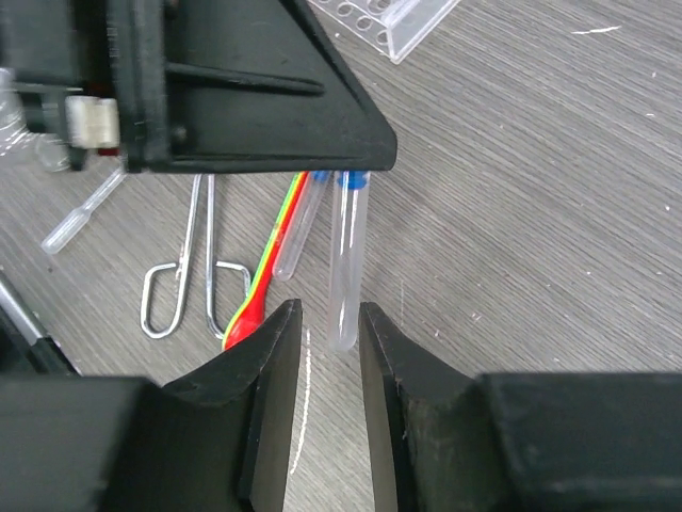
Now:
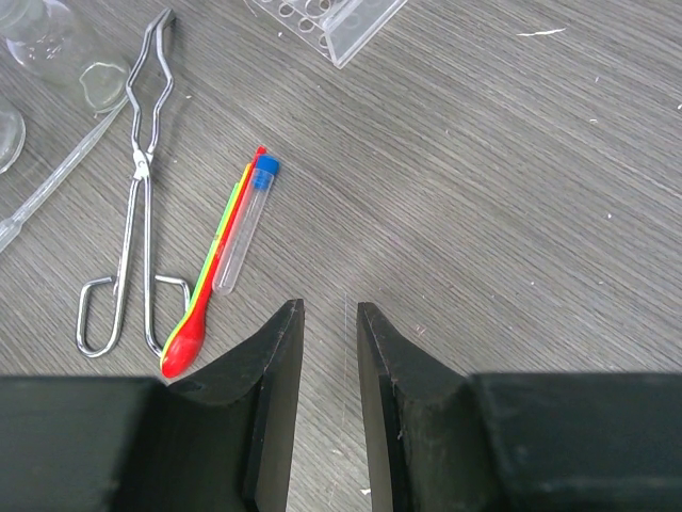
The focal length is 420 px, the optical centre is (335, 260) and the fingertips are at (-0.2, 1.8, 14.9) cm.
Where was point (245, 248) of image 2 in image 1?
[304, 237]
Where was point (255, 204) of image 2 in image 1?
[313, 195]
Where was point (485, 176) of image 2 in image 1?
[540, 169]
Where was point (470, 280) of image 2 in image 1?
[525, 269]
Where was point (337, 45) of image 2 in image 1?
[395, 41]
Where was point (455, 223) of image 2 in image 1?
[510, 214]
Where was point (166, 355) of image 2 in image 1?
[228, 337]
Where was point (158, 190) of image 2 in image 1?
[220, 182]
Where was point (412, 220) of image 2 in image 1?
[468, 211]
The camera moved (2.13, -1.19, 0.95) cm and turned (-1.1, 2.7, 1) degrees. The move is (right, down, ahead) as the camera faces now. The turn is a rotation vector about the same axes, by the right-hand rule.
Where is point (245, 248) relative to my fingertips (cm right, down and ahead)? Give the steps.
Match in image 1: (304, 237)
Lens distortion: small
With the camera's turn undone = (304, 237) rotated by (1.1, -2.7, -1) degrees = (283, 229)
Parallax in x = 283 - 245 = 38 px
Pixels from centre = 283 - 335 = -52 px
Depth = (focal length · move right - pixels from centre · move ahead) / parallax = (420 · 2.13 - (-52) · 0.95) / 38 = (894.6 - (-49.4)) / 38 = 944 / 38 = 24.8 cm
Right of the camera = (x - centre x) · depth / focal length = (245 - 335) · 24.8 / 420 = -5.3 cm
Down from the camera = (y - centre y) · depth / focal length = (248 - 260) · 24.8 / 420 = -0.7 cm
From the fingertips = (right, down, depth) - fingertips = (-5.3, -0.7, 24.8) - (-0.2, 1.8, 14.9) = (-5.1, -2.5, 9.9) cm
Between the fingers? no
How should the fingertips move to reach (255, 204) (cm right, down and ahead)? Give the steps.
Match in image 1: (313, 195)
Lens distortion: small
With the camera's turn undone = (313, 195) rotated by (1.1, -2.7, -1) degrees = (292, 187)
Parallax in x = 292 - 255 = 37 px
Pixels from centre = 292 - 335 = -43 px
Depth = (focal length · move right - pixels from centre · move ahead) / parallax = (420 · 2.13 - (-43) · 0.95) / 37 = (894.6 - (-40.85)) / 37 = 935.45 / 37 = 25.3 cm
Right of the camera = (x - centre x) · depth / focal length = (255 - 335) · 25.3 / 420 = -4.8 cm
Down from the camera = (y - centre y) · depth / focal length = (204 - 260) · 25.3 / 420 = -3.4 cm
From the fingertips = (right, down, depth) - fingertips = (-4.8, -3.4, 25.3) - (-0.2, 1.8, 14.9) = (-4.6, -5.2, 10.4) cm
Between the fingers? no
